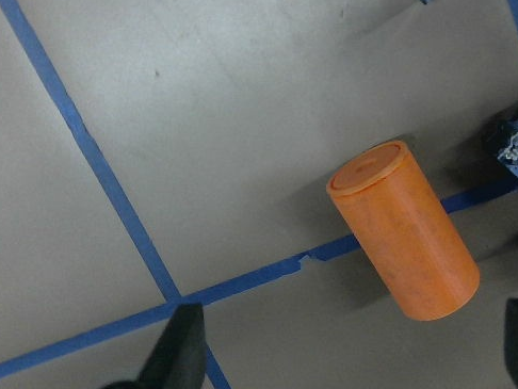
**Question:** Am I supposed to move up or down in my camera frame to point at the orange cylinder?
**Answer:** up

**Question:** What is the forward (approach-axis) distance from the jaw tips to the orange cylinder in inches?
**Answer:** 2.8

**Question:** If you want to line up with the orange cylinder, is it a left or a right move?
**Answer:** right

